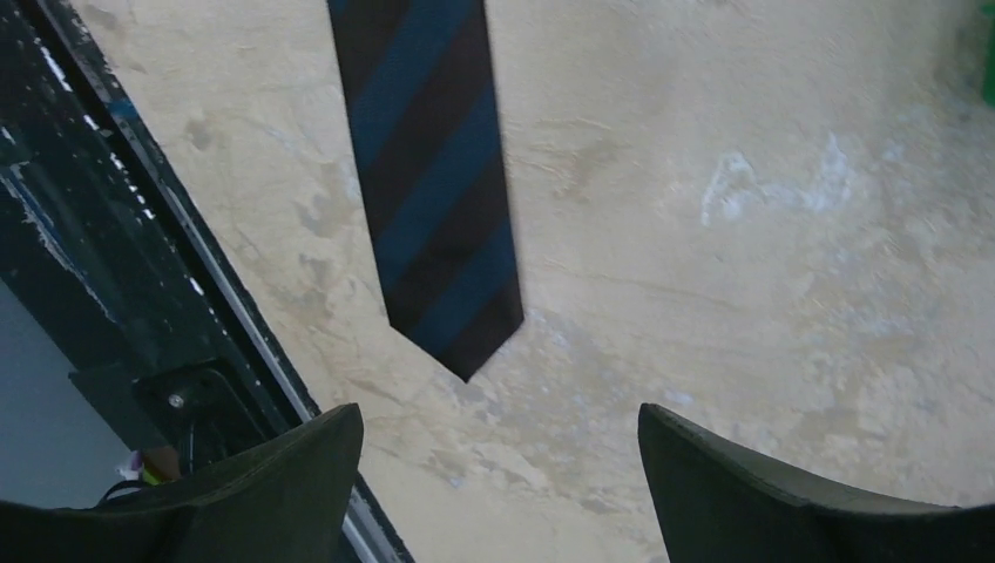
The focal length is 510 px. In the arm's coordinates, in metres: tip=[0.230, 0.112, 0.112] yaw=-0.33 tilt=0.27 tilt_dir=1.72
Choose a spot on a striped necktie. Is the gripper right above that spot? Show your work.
Striped necktie: at (412, 47)
Where the gripper would land: (528, 255)
Error right in the image ≈ -0.049 m
Error up in the image ≈ 0.090 m
Image right, in the arm's axes = (cos(yaw), sin(yaw)) = (cos(-0.33), sin(-0.33)) = (0.946, -0.324)
Image up, in the arm's axes = (-sin(yaw), cos(yaw)) = (0.324, 0.946)
Move = error right × image right + error up × image up = -0.049 × (0.946, -0.324) + 0.090 × (0.324, 0.946) = (-0.017, 0.101) m
New position = tip + move = (0.230, 0.112) + (-0.017, 0.101) = (0.213, 0.213) m
Length of the move = √((-0.017)² + 0.101²) = 0.102 m
Lined up (within 0.02 m)? 0.102 ≥ 0.02, so no
